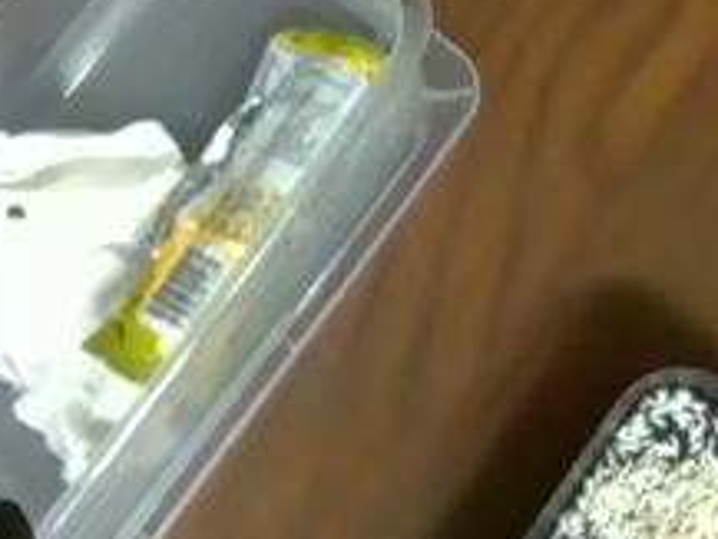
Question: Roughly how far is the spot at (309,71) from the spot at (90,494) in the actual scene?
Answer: Approx. 16.3 cm.

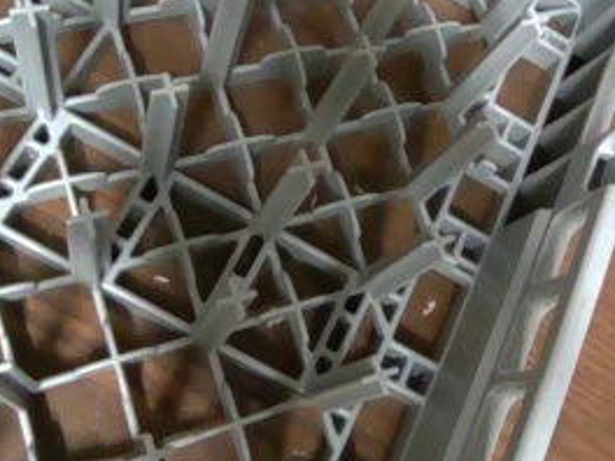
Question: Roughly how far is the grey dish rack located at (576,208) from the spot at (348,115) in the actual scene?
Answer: Approx. 12.1 cm.

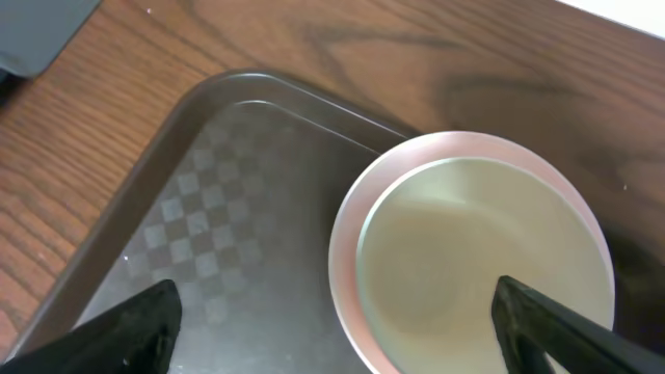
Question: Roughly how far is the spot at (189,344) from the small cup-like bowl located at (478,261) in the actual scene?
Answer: Approx. 15.8 cm.

